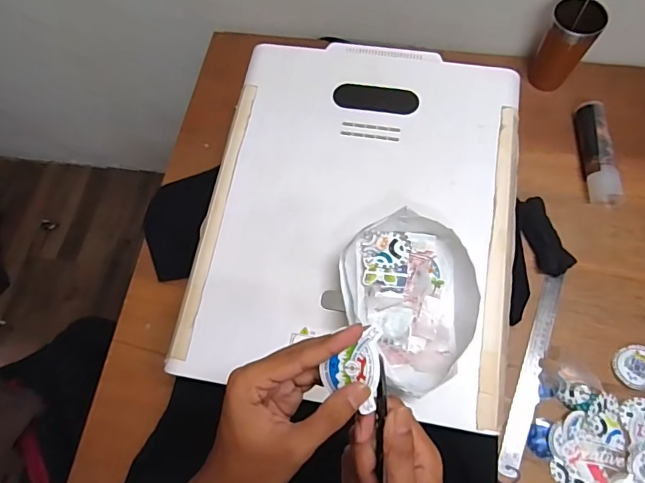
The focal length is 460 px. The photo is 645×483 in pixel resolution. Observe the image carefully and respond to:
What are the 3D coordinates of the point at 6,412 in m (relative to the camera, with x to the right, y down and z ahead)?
(-0.601, 0.326, 0.877)

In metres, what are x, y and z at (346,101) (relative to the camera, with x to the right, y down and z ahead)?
(0.035, -0.204, 0.669)

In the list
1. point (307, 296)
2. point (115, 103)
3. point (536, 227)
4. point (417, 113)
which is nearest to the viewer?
point (307, 296)

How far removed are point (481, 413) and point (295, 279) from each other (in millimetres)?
270

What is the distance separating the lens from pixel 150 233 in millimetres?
786

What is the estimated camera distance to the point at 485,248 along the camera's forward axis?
58.0 cm

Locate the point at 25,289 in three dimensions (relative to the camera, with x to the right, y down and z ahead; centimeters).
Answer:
(-105.8, 17.2, 163.8)

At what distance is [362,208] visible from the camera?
0.611 m

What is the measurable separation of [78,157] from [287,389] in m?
1.744

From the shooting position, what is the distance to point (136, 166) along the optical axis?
1.782m

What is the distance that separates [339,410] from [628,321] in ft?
1.932

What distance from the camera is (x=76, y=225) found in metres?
1.723

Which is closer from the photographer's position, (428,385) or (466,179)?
(428,385)

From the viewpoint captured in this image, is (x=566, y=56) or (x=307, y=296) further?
(x=566, y=56)

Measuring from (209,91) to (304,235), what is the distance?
451mm

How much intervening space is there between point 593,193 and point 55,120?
5.792ft

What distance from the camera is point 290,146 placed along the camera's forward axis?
25.56 inches

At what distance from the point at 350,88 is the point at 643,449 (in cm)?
65.2

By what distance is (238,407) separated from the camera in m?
0.318

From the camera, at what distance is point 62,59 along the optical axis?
160.7cm

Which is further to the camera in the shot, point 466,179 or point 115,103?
point 115,103

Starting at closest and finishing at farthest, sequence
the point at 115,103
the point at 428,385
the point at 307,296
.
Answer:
the point at 428,385, the point at 307,296, the point at 115,103

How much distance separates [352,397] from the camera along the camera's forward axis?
0.322m
